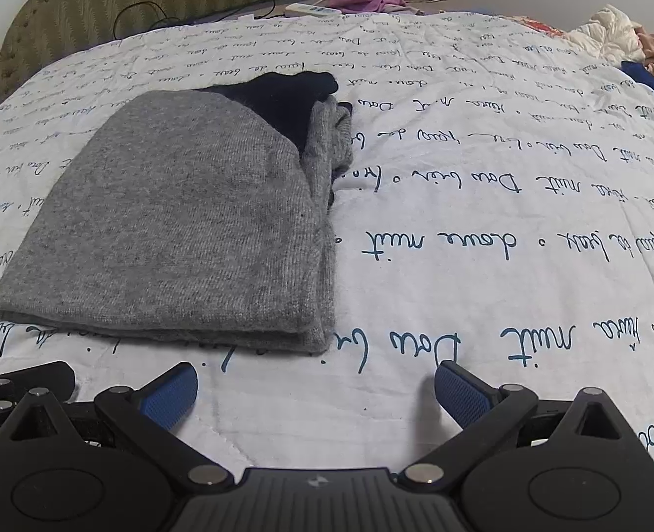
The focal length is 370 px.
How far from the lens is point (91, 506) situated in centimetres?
3.9

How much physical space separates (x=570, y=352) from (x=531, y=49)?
57.8 centimetres

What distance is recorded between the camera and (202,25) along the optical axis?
0.63 meters

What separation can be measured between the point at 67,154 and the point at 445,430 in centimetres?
40.1

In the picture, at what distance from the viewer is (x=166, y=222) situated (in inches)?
7.61

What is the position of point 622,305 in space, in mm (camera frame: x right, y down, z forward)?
(174, 21, 164)

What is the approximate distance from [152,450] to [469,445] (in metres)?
0.06

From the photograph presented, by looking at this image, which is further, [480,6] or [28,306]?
[480,6]

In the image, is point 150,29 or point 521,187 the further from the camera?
point 150,29

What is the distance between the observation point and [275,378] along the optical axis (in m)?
0.15

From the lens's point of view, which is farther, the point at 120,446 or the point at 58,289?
the point at 58,289

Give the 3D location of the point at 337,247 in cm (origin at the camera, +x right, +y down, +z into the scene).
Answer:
(0.5, -1.0, 20.1)

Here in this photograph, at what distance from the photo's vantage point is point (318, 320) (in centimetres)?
14.7

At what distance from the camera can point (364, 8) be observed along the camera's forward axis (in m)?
0.85

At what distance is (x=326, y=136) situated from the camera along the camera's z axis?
22.0 centimetres

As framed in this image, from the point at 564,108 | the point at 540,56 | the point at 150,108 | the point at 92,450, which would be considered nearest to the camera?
the point at 92,450

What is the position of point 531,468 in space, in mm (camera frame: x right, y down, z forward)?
(37, 35, 51)

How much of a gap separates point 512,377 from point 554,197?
155 millimetres

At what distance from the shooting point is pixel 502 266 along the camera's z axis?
0.618ft

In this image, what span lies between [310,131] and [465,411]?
0.613 feet

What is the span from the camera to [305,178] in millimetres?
199

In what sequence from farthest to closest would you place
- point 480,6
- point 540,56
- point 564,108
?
point 480,6 > point 540,56 > point 564,108

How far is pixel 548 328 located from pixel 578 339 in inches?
0.75
